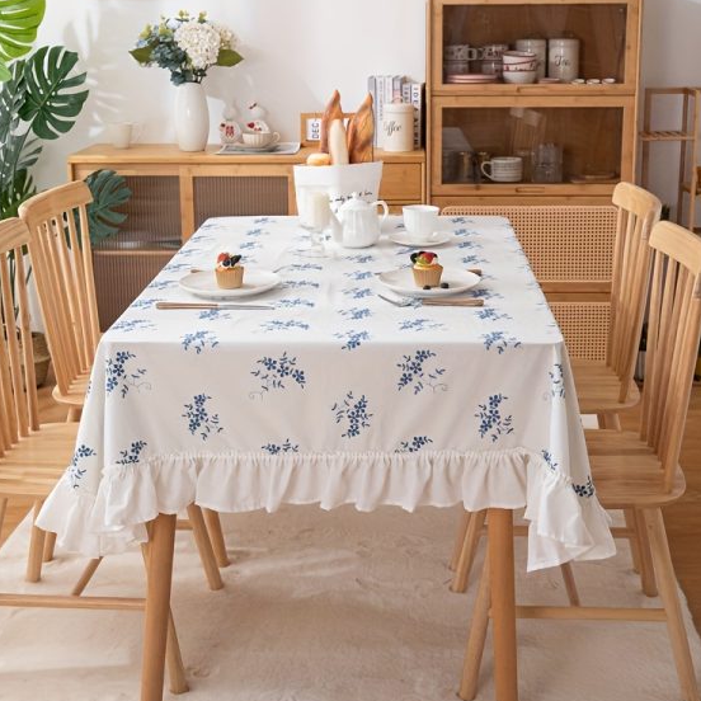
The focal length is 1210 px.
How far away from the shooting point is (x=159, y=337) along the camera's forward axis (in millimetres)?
2099

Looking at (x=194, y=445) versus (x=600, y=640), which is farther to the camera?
(x=600, y=640)

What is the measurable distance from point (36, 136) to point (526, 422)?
308cm

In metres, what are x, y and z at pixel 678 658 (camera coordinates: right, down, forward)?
(0.64, 0.60, 2.37)

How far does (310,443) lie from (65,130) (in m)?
2.59

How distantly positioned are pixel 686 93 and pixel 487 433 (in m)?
2.71

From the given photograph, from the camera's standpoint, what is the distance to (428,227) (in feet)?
9.53

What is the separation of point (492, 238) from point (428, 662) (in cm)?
106

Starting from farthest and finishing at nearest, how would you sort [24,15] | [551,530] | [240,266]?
[24,15] > [240,266] > [551,530]

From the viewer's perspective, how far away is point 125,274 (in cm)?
444

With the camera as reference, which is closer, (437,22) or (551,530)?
(551,530)

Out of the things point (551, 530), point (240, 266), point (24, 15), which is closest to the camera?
point (551, 530)

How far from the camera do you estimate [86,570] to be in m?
2.75

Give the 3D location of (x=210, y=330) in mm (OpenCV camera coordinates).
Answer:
(-248, -35, 2142)

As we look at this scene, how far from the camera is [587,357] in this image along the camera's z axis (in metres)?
3.95

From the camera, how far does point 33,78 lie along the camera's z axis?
171 inches

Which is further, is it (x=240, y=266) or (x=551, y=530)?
(x=240, y=266)

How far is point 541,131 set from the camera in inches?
168

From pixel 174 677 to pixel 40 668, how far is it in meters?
0.33

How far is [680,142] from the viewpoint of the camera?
4536mm

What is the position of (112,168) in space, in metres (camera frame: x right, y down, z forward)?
(-0.85, -0.65, 4.31)

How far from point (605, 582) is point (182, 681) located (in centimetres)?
106

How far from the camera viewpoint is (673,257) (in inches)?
93.8
